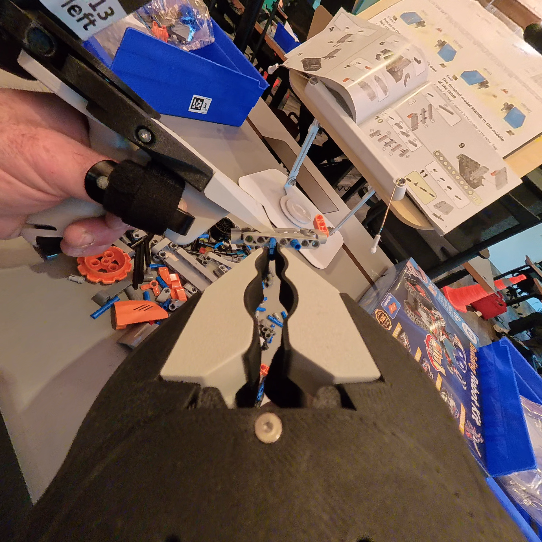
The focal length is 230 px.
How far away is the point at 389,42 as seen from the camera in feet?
1.009

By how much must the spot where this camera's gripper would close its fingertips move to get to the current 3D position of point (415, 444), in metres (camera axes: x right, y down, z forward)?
(0.030, 0.052, -0.104)

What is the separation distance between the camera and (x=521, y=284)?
3610 millimetres

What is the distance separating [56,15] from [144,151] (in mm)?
78

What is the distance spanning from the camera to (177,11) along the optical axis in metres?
0.411

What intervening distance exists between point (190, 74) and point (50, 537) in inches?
18.85

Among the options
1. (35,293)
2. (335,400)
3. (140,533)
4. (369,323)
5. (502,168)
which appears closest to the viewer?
(140,533)

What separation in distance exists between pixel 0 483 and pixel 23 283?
0.127m

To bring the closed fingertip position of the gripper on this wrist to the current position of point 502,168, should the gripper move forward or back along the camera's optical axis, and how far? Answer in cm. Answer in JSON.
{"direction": "forward", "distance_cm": 13.9}

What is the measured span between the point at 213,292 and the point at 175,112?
44.2 centimetres

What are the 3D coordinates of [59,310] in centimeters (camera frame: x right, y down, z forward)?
(-16.7, 3.1, 17.9)

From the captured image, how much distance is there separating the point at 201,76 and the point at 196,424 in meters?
0.481

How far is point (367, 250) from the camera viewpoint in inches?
22.03

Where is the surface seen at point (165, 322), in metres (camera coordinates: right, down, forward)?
(-0.037, 0.018, 0.080)

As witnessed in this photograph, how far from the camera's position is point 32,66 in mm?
101

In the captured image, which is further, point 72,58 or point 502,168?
point 502,168

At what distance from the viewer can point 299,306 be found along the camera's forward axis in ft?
0.288

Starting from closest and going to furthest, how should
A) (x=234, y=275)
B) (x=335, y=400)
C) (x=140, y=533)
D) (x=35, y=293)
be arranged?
(x=140, y=533), (x=335, y=400), (x=234, y=275), (x=35, y=293)

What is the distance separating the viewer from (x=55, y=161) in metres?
0.108

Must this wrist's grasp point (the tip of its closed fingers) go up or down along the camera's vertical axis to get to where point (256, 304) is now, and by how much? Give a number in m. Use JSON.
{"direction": "down", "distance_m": 0.030}

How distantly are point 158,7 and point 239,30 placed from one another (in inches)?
24.22

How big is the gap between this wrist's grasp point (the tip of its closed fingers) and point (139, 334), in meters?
0.134

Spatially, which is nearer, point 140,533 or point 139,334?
point 140,533

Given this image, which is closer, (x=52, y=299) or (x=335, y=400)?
(x=335, y=400)

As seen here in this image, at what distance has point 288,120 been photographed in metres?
2.302

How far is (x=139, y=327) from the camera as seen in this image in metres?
0.196

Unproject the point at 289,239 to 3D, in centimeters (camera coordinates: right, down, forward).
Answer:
(1.3, -2.2, 16.2)
